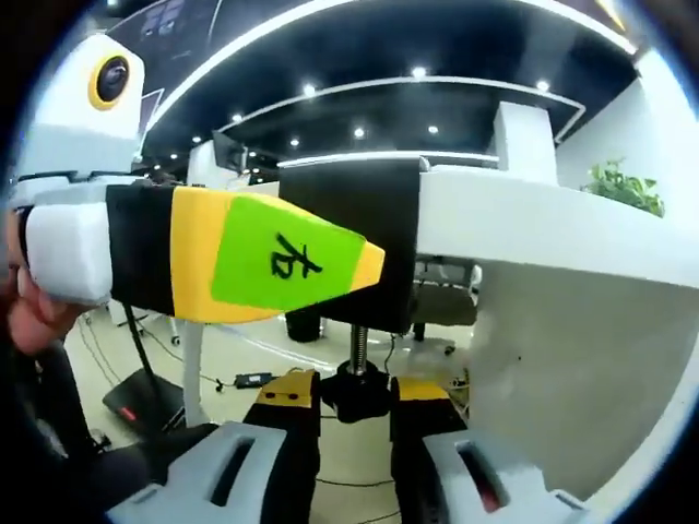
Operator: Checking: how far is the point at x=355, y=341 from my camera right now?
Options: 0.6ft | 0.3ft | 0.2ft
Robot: 0.3ft
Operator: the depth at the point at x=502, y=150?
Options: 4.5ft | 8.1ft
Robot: 8.1ft
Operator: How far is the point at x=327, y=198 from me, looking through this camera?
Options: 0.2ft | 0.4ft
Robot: 0.2ft
